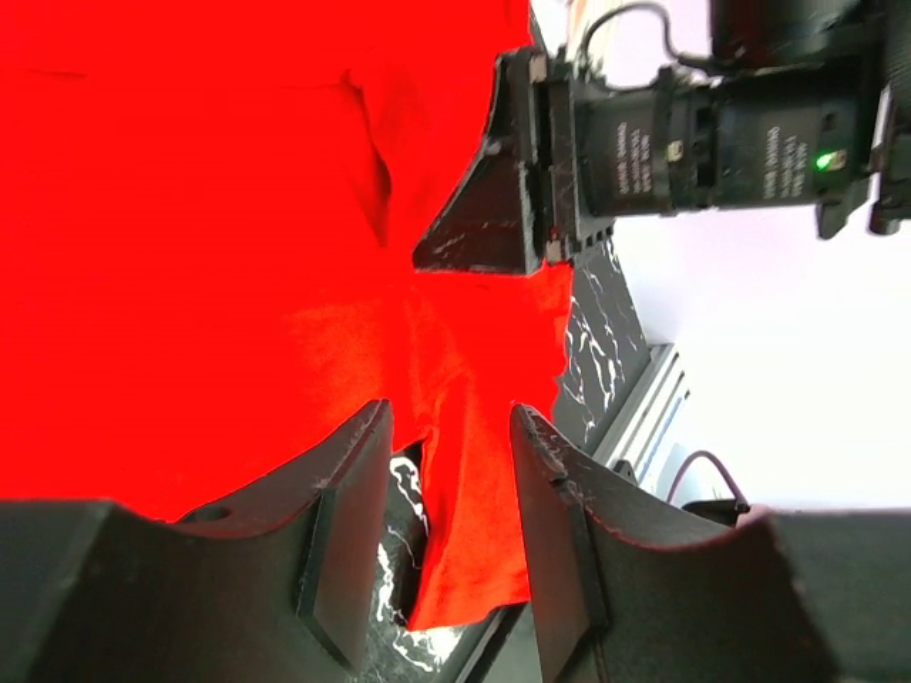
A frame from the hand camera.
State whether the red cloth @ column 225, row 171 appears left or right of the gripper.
left
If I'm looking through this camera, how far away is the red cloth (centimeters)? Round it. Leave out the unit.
29
